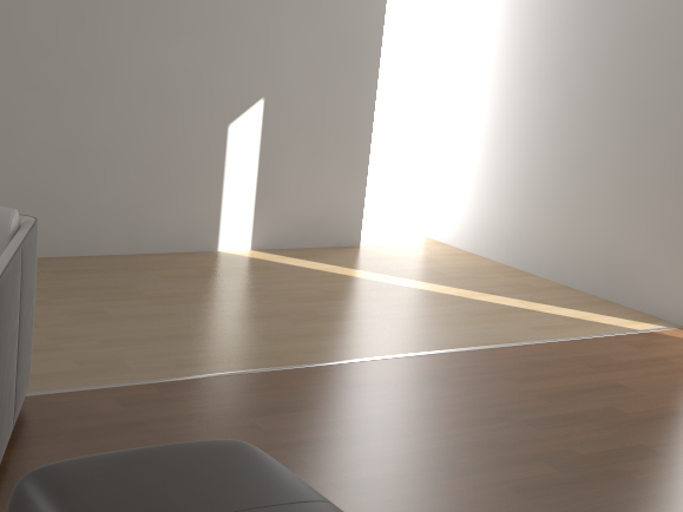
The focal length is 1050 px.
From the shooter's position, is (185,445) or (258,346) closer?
(185,445)

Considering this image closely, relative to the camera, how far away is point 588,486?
3507mm

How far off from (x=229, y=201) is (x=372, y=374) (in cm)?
221

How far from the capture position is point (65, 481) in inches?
91.4

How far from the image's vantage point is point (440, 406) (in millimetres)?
4080

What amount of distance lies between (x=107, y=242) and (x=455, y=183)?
2.50 meters

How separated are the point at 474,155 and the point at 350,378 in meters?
3.06

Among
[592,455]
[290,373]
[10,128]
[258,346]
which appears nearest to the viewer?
[592,455]

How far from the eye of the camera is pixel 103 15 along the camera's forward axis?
5.53 meters

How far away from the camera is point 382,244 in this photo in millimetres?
6998

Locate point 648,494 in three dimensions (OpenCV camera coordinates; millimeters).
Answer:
(981, 766, 3502)

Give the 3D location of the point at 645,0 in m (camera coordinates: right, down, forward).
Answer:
(1.65, -1.40, 5.82)

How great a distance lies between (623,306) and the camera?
603 cm

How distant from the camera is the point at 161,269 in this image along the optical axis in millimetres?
5687

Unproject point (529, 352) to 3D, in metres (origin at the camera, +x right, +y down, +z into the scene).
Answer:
(0.86, 0.44, 4.93)

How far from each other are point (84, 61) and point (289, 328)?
1.92 metres

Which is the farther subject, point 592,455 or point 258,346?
point 258,346

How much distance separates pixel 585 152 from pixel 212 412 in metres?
3.32

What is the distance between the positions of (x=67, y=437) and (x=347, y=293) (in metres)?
2.47

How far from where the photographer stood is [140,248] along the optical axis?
5.99m

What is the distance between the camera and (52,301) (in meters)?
4.86

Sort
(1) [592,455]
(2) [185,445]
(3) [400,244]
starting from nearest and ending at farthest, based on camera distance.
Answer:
(2) [185,445], (1) [592,455], (3) [400,244]

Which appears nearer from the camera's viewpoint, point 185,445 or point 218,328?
point 185,445
